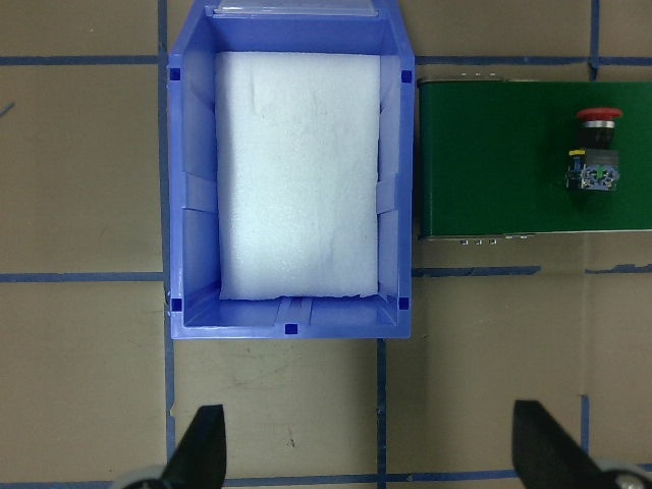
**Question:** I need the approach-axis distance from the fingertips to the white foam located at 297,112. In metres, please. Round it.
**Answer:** 0.35 m.

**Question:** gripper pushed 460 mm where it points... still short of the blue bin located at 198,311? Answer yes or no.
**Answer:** No.

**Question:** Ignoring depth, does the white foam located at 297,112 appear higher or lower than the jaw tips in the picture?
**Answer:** Higher.

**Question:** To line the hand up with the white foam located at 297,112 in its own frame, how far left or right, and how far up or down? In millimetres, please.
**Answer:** 48 mm left / 159 mm up.

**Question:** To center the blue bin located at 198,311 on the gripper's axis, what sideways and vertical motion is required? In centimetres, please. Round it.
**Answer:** 13 cm left / 3 cm down.

